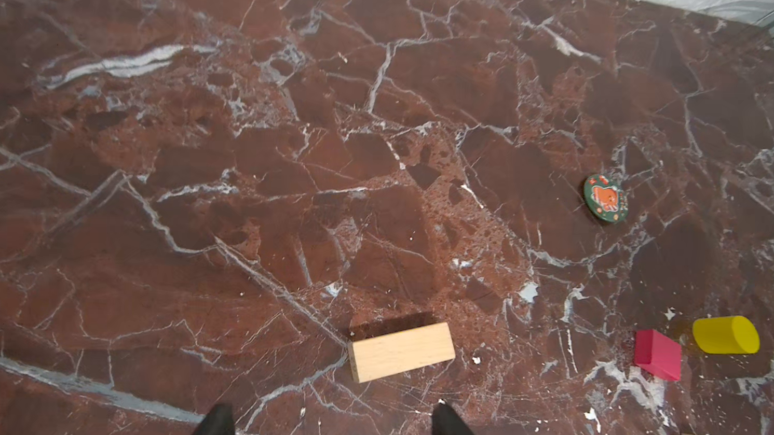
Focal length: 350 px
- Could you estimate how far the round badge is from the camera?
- 347 mm
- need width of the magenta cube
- 37 mm
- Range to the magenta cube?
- 298 mm
